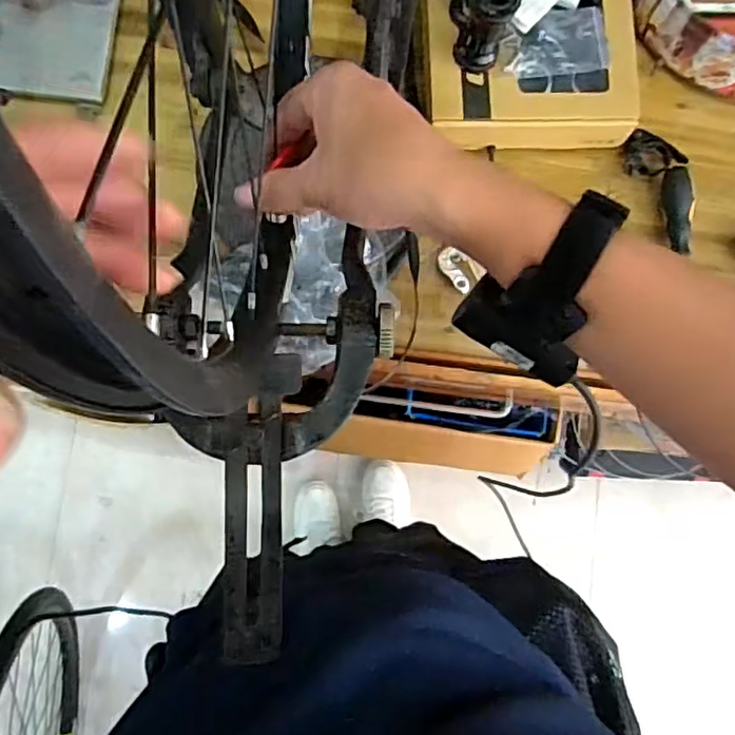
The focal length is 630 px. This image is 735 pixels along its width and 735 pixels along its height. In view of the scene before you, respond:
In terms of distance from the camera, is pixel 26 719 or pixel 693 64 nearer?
pixel 693 64

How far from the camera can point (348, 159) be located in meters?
0.302

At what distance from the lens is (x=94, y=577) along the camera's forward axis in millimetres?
1461

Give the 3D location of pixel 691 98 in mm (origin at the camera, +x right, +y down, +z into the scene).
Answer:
(387, -320, 748)

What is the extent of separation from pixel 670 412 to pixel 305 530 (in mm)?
1142

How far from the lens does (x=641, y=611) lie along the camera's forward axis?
3.660ft

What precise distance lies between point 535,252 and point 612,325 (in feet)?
0.154

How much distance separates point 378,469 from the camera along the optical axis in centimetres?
140.5

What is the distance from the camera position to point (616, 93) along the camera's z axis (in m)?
0.670

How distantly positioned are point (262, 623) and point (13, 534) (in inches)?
53.04

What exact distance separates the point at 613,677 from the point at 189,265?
39.0 cm

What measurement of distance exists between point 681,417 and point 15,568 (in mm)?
1529

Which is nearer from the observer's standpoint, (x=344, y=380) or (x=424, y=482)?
(x=344, y=380)

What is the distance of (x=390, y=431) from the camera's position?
3.089ft

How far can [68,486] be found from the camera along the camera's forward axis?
4.768ft

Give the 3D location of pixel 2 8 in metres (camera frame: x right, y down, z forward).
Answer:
(-0.416, -0.410, 0.737)

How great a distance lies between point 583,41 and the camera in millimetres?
666

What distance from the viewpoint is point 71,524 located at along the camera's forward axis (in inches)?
57.28

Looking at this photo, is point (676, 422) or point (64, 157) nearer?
point (676, 422)

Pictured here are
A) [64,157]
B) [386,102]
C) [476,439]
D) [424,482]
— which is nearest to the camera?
[386,102]

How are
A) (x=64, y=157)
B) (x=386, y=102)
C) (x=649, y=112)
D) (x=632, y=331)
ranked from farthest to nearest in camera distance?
(x=649, y=112) > (x=64, y=157) > (x=386, y=102) > (x=632, y=331)

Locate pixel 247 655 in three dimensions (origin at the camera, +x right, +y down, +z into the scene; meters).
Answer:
(-0.057, 0.139, 0.305)
